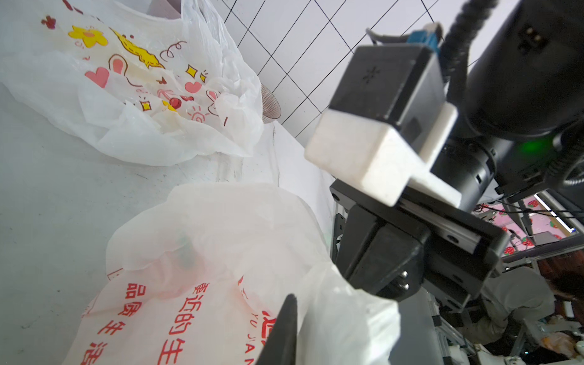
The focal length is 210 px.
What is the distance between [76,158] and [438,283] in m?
0.381

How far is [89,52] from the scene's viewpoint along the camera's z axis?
29.2 cm

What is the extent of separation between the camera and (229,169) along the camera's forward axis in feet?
1.345

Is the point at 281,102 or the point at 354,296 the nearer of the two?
the point at 354,296

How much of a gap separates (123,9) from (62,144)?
0.745 feet

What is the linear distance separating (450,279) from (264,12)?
637 millimetres

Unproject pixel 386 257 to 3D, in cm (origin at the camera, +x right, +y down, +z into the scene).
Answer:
(5.4, 4.0, 11.7)

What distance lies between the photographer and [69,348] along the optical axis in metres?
0.197

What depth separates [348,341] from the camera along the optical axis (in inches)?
2.54

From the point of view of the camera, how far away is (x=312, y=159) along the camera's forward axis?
8.1 cm

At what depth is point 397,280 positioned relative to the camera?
0.134 m

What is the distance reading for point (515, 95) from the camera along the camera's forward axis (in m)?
0.108

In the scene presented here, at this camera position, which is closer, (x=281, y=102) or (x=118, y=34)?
(x=118, y=34)

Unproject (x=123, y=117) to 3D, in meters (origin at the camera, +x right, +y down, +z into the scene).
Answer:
(-0.199, -0.073, 0.267)

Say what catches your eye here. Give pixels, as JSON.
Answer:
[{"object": "peach", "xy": [170, 269]}]

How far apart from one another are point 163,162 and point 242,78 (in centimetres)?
21.6

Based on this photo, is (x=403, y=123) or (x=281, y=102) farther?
(x=281, y=102)

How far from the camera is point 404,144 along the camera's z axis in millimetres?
69
